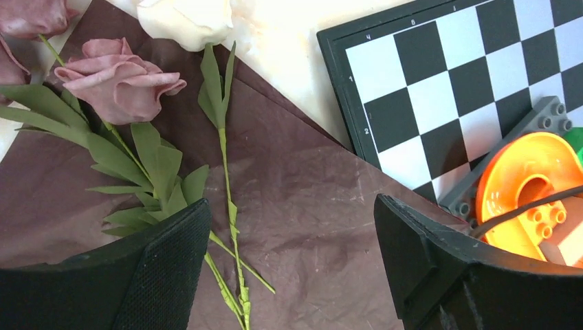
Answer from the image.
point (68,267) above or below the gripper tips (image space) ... below
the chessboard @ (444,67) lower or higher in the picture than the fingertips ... higher
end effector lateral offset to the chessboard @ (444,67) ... right by 104 mm
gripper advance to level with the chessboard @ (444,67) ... 105 mm
